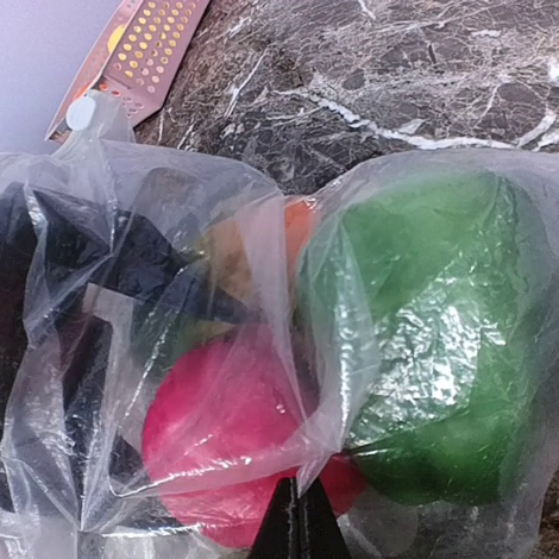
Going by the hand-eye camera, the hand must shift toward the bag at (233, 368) up.
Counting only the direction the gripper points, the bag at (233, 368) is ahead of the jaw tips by 26 mm.
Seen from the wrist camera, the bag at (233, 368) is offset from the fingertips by 18 mm left.
